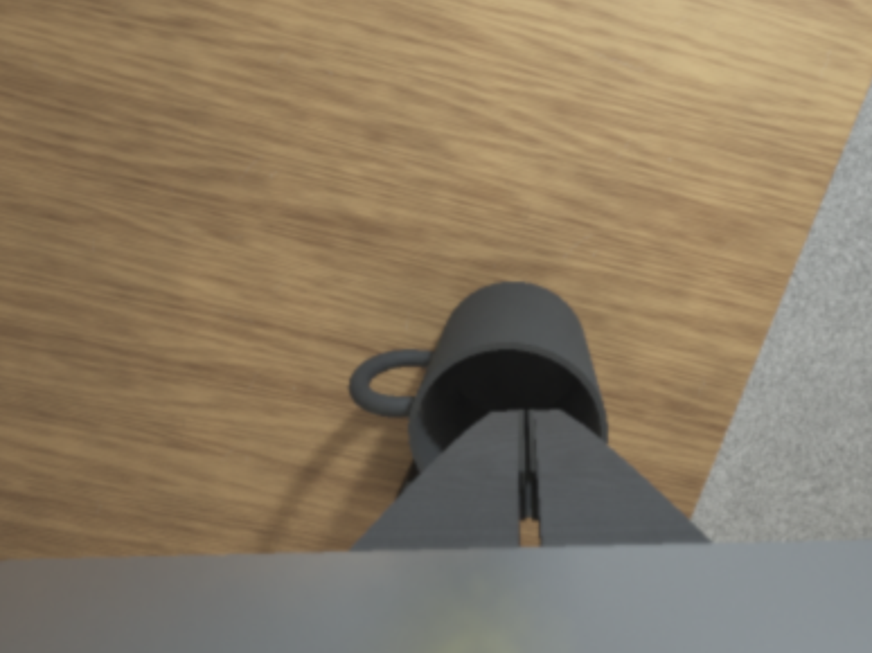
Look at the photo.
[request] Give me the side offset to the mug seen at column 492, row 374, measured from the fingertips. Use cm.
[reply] 1.7 centimeters to the left to line up with the mug seen at column 492, row 374.
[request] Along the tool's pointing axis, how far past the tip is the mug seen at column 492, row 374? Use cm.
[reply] 18.5 centimeters.
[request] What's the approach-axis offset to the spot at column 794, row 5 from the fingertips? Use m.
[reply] 0.191 meters more.
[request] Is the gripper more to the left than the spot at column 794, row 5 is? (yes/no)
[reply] yes
